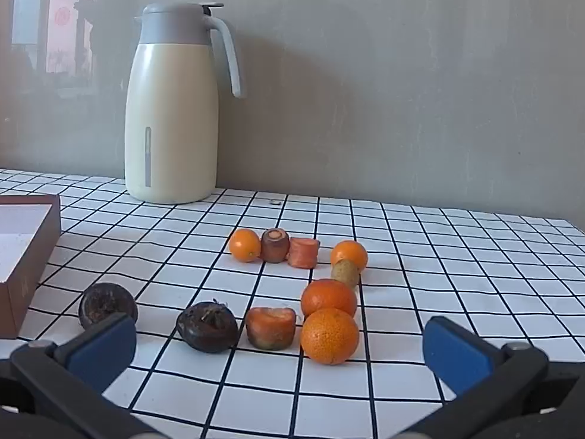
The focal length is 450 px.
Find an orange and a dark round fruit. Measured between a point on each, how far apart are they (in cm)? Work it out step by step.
Orange: pixel (329, 334), depth ~ 28.5 cm
Dark round fruit: pixel (207, 326), depth ~ 29.6 cm
Offset across the image ~ 8.2 cm
Depth offset = 29.6 - 28.5 = 1.1 cm
Total distance = sqrt(offset across the image**2 + depth offset**2) = sqrt(8.2**2 + 1.1**2) = 8.3 cm
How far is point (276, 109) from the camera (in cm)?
67.2
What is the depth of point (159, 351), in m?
0.294
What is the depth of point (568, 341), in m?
0.318
